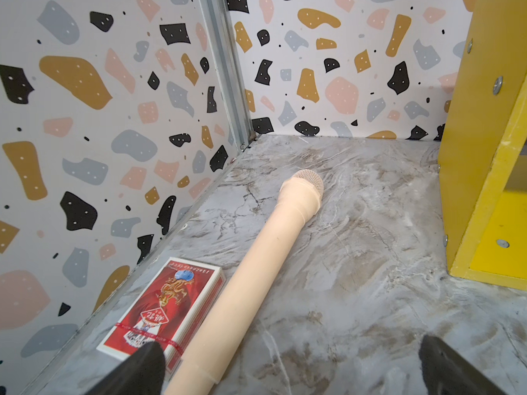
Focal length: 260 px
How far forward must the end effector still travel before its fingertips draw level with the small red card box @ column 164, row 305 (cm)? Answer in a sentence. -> Counting only the direction the gripper points, the small red card box @ column 164, row 305 is ahead of the jaw tips by 10.0 centimetres.
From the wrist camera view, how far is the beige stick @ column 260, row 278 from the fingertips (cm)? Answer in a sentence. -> The separation between the fingertips and the beige stick @ column 260, row 278 measures 12.7 centimetres.
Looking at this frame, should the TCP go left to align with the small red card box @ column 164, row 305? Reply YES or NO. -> YES.
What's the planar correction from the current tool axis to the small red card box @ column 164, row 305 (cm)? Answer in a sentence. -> The in-plane displacement from the gripper axis to the small red card box @ column 164, row 305 amounts to 10.5 centimetres left and 7.6 centimetres down.
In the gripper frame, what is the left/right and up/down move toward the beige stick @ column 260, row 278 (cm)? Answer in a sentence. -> Aligning the claw with the beige stick @ column 260, row 278 in gripper coordinates takes 2.5 centimetres left and 5.8 centimetres down.
